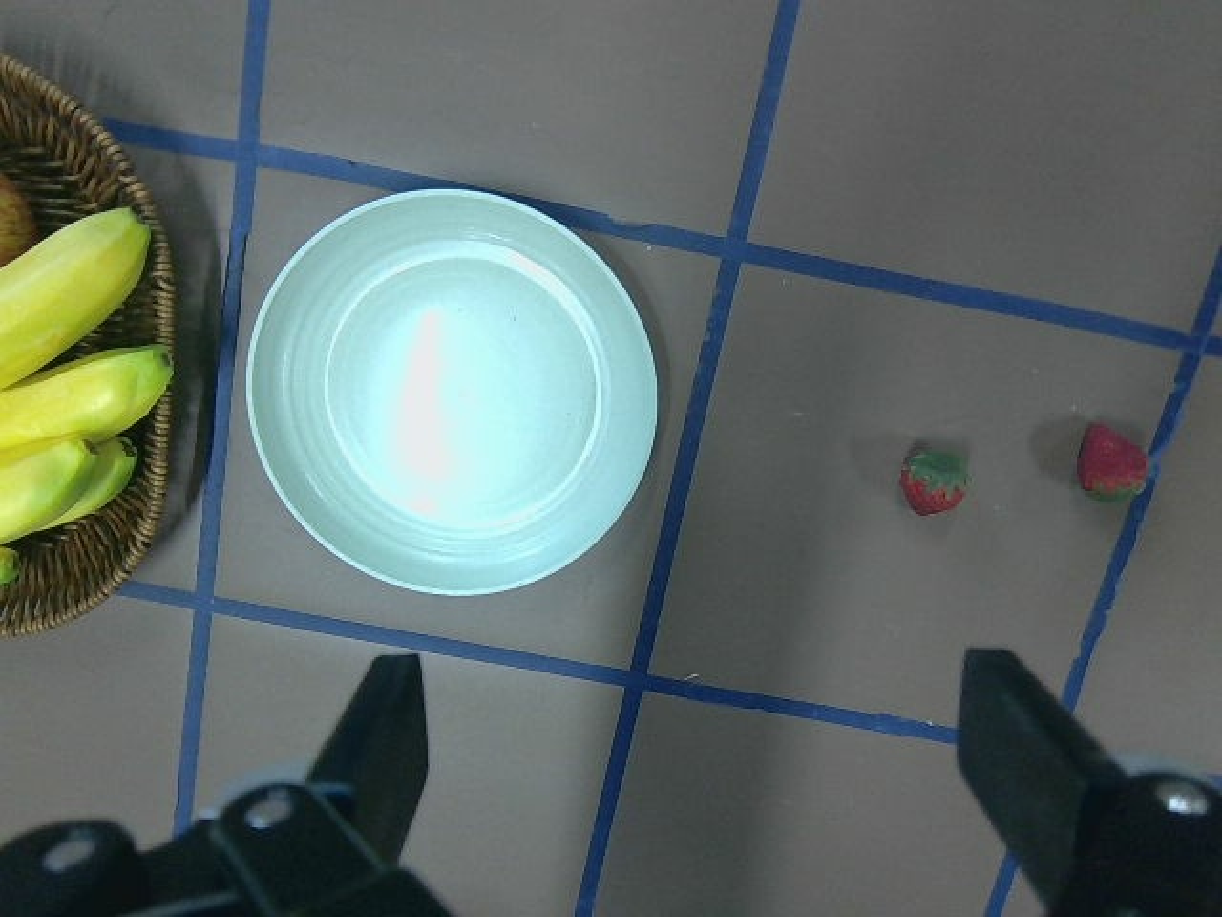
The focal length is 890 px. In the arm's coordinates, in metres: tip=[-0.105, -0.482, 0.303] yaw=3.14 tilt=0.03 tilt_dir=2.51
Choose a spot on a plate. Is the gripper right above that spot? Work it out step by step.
Plate: pixel (451, 381)
Where the gripper would land: (650, 408)
Gap right in the picture: about -0.098 m
Gap up in the picture: about 0.014 m
Picture right, in the arm's axes = (cos(yaw), sin(yaw)) = (cos(3.14), sin(3.14)) = (-1.000, 0.002)
Picture up, in the arm's axes = (-sin(yaw), cos(yaw)) = (-0.002, -1.000)
Move = gap right * picture right + gap up * picture up = -0.098 * (-1.000, 0.002) + 0.014 * (-0.002, -1.000) = (0.098, -0.014) m
New position = tip + move = (-0.105, -0.482) + (0.098, -0.014) = (-0.007, -0.496) m
Length of the move = sqrt(0.098^2 + (-0.014)^2) = 0.099 m
Lined up (within 0.02 m)? 0.099 >= 0.02, so no
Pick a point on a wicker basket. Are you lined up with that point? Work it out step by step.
Wicker basket: pixel (62, 157)
Where the gripper would land: (650, 408)
Gap right in the picture: about -0.273 m
Gap up in the picture: about 0.124 m
Picture right, in the arm's axes = (cos(yaw), sin(yaw)) = (cos(3.14), sin(3.14)) = (-1.000, 0.002)
Picture up, in the arm's axes = (-sin(yaw), cos(yaw)) = (-0.002, -1.000)
Move = gap right * picture right + gap up * picture up = -0.273 * (-1.000, 0.002) + 0.124 * (-0.002, -1.000) = (0.273, -0.125) m
New position = tip + move = (-0.105, -0.482) + (0.273, -0.125) = (0.168, -0.607) m
Length of the move = sqrt(0.273^2 + (-0.125)^2) = 0.300 m
Lined up (within 0.02 m)? 0.300 >= 0.02, so no
